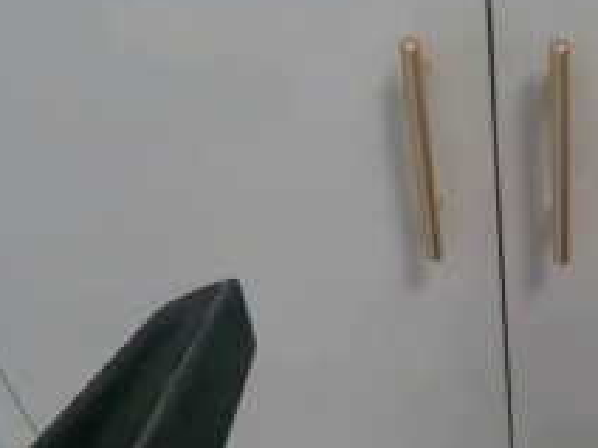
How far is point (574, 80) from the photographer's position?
52.8cm

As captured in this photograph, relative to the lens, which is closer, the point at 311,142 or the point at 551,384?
the point at 311,142

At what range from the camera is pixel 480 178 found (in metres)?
0.58

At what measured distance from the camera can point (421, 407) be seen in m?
0.72

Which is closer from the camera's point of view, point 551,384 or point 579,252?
point 579,252

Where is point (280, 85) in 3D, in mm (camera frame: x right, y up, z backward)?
(-8, 82, -579)

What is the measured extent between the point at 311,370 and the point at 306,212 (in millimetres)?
151

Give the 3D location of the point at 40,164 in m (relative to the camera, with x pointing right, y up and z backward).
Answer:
(-0.163, 0.036, -0.659)

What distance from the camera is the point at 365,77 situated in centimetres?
56.2

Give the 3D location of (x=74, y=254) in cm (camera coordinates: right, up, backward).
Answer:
(-15.4, -2.5, -70.1)

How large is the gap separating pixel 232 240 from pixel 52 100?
140 millimetres

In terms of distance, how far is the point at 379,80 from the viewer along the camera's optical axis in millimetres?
560

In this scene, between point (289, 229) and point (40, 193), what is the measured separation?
16.8 cm

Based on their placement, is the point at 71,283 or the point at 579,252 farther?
the point at 71,283

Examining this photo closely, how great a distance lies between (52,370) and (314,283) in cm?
24.9

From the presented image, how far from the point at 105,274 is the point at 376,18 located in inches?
11.44

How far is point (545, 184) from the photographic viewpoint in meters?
0.57

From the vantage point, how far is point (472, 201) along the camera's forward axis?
595mm

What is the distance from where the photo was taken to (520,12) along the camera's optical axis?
513mm

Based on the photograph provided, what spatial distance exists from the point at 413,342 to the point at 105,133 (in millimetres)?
252

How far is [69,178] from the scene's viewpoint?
66.1cm
